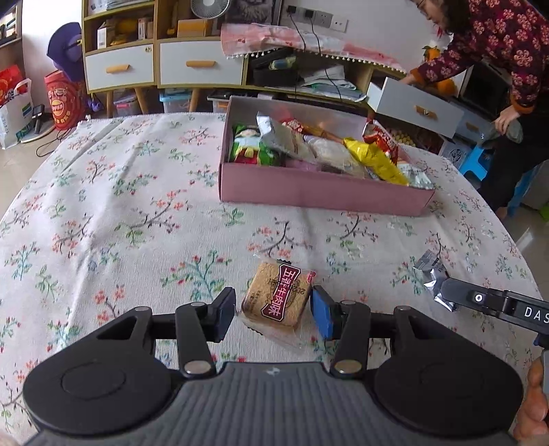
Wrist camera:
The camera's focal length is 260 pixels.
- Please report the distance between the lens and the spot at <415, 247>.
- 25.1 cm
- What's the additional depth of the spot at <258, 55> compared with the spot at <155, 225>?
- 61.7 cm
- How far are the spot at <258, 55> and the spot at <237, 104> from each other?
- 71.3 cm
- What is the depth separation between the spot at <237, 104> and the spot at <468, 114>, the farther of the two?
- 61.3 cm
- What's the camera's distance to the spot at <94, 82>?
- 80.1 cm
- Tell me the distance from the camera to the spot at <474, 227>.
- 30.2 cm
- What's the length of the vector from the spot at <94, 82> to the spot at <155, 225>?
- 114.2 cm
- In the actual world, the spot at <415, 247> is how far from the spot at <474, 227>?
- 16.3 cm
